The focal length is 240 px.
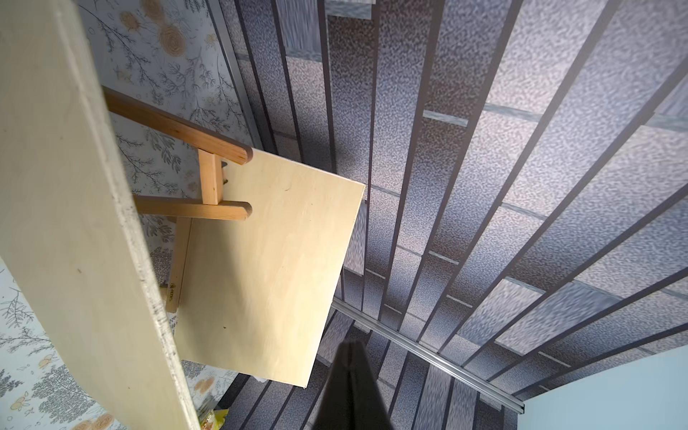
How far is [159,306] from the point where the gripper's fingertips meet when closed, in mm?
152

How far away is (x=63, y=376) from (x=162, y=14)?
565 millimetres

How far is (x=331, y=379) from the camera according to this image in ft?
0.24

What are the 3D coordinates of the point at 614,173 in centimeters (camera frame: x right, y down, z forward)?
(35.7, -5.0, 32.3)

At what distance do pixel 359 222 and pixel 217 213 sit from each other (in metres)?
0.43

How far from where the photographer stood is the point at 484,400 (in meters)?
0.88

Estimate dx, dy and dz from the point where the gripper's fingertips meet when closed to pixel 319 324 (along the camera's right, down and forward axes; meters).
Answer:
(-0.061, 0.170, 0.416)

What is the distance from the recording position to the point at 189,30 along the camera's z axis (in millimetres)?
397

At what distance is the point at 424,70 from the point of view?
355 mm

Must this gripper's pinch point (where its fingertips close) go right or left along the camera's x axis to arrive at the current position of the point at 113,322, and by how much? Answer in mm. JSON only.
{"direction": "left", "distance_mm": 188}

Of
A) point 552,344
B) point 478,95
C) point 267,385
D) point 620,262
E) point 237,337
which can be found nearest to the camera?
point 478,95

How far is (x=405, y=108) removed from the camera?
1.330 feet

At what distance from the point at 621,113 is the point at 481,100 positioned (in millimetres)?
151

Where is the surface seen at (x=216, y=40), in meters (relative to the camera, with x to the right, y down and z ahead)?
(-0.240, -0.297, 0.441)

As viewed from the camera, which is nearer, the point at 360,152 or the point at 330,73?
the point at 330,73

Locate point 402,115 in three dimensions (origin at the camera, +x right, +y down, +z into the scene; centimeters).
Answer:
(9.5, -15.7, 41.7)

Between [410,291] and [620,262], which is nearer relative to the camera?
[620,262]

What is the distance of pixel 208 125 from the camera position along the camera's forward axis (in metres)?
0.48

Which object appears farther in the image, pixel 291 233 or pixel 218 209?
pixel 291 233

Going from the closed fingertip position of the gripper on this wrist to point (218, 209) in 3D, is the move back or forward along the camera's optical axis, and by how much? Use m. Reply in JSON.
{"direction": "forward", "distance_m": 0.190}

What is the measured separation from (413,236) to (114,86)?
601mm

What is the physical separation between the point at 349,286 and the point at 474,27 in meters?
0.84

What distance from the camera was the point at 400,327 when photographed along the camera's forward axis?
3.203 ft

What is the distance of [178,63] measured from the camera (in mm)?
398

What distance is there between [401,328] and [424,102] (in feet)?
2.80

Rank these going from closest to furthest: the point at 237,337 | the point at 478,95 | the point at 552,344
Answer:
the point at 478,95
the point at 237,337
the point at 552,344

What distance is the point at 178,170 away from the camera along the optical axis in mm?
456
